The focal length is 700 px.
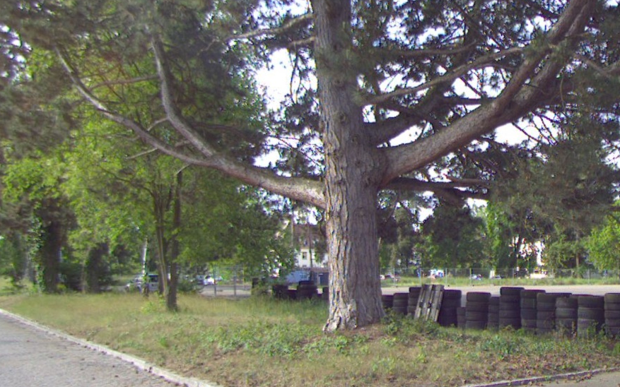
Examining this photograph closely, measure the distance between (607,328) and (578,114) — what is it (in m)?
7.47

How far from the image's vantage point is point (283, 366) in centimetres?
940

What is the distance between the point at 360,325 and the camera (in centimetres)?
1173

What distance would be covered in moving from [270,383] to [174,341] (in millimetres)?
5022

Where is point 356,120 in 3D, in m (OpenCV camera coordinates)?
(0.86, -1.24, 12.62)

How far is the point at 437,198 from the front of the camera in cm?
1632

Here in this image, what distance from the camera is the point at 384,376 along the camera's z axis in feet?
28.5

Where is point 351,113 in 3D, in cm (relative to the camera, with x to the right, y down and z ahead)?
(77, -136, 1257)

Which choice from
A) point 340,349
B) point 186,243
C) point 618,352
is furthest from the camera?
point 186,243

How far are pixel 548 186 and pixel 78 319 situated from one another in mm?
14756

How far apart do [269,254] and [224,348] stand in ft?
50.1

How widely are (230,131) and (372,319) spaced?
901 cm

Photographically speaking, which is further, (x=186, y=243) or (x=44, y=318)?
(x=186, y=243)

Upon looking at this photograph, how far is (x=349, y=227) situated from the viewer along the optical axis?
12.2 m

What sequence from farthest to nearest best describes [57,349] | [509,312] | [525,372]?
[509,312] > [57,349] > [525,372]

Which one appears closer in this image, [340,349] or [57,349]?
[340,349]

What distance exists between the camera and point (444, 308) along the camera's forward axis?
61.6 feet

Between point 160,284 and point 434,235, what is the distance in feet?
28.8

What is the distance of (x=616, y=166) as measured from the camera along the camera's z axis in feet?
46.7

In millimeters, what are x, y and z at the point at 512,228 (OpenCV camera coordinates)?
(5108, 813, 17132)

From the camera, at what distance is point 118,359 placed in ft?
42.8

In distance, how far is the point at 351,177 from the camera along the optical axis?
12276 millimetres
